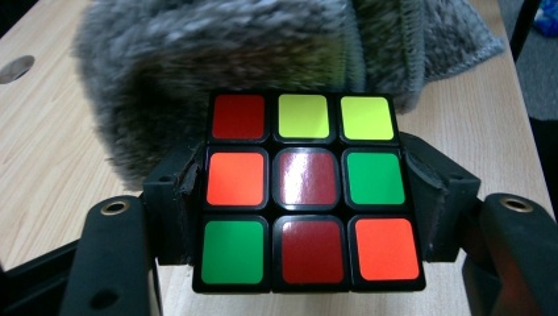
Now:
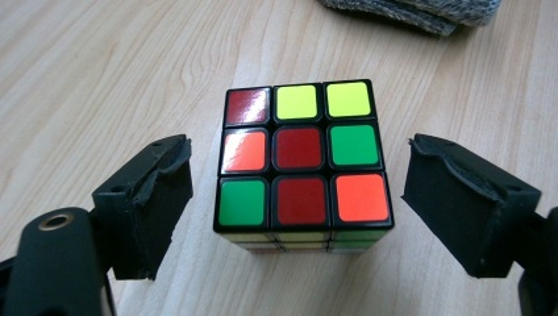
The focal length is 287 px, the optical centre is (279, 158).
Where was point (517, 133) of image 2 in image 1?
hidden
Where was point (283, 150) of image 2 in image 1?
moved
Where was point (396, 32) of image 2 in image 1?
hidden
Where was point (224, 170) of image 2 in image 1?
moved
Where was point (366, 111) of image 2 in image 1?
moved
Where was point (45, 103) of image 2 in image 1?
out of view
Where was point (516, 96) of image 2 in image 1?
hidden
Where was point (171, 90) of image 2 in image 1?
hidden
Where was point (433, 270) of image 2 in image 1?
out of view
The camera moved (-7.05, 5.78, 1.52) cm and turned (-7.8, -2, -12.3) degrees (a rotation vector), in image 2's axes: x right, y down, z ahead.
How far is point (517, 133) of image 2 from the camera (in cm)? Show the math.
Match in image 1: hidden, so can't triangulate
Estimated depth ≈ 14.8 cm
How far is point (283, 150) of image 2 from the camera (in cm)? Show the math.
Match in image 1: it moved, so can't triangulate
Estimated depth ≈ 9.0 cm
